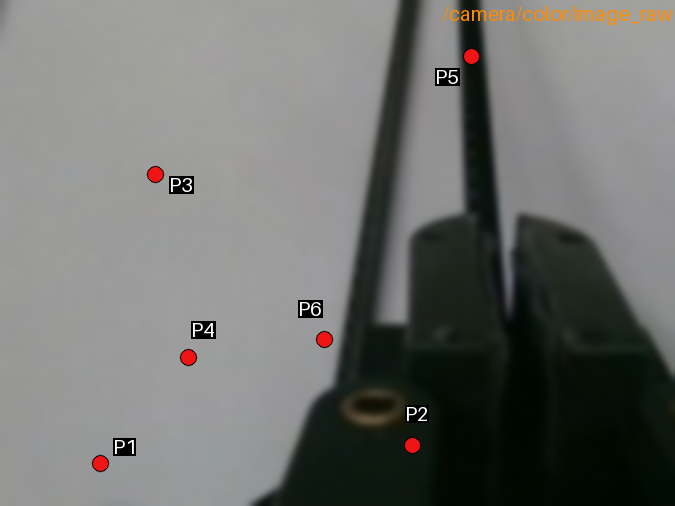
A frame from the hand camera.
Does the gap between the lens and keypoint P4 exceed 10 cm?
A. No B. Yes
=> B
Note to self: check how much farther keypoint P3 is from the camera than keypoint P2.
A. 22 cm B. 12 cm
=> B
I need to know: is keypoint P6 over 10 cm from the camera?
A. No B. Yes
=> B
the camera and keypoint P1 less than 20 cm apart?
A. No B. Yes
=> B
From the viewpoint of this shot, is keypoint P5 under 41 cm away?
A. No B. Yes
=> B
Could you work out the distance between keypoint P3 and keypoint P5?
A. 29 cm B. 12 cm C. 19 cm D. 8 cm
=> D
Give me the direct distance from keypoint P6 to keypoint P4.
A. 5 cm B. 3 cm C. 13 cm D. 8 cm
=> B
